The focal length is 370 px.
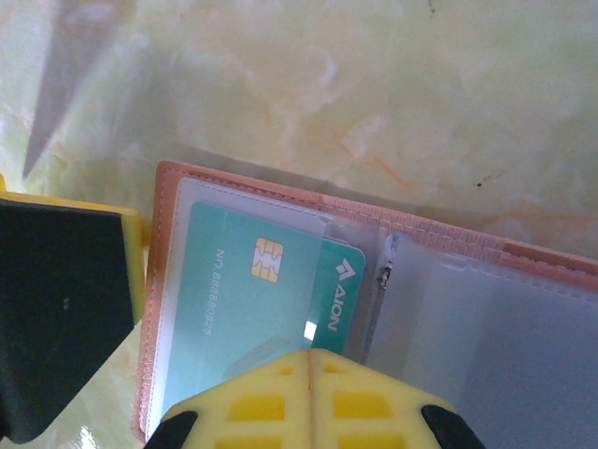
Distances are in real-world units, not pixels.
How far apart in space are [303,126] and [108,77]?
0.090 meters

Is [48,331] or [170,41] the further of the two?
[170,41]

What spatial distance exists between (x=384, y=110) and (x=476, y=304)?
1.98 inches

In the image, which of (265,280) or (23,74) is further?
(23,74)

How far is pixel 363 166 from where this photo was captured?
94 millimetres

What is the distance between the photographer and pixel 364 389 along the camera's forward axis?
7.1cm

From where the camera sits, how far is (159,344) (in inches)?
4.98

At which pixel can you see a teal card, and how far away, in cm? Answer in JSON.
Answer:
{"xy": [245, 304], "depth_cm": 10.7}

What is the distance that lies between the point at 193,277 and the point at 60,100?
10.9 cm

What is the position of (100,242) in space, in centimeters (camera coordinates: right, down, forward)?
(-5.2, 0.5, 9.4)

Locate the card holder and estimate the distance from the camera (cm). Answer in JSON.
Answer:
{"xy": [245, 183], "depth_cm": 10.8}

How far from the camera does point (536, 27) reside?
74 millimetres

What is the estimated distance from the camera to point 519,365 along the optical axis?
3.01 inches

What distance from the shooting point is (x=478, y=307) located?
0.080 m

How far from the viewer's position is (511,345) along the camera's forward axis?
77 millimetres

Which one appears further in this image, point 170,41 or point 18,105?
point 18,105

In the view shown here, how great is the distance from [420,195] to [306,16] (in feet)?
0.190

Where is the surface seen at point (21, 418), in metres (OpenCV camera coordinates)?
(-0.065, 0.045, 0.083)

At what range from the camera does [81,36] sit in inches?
5.79
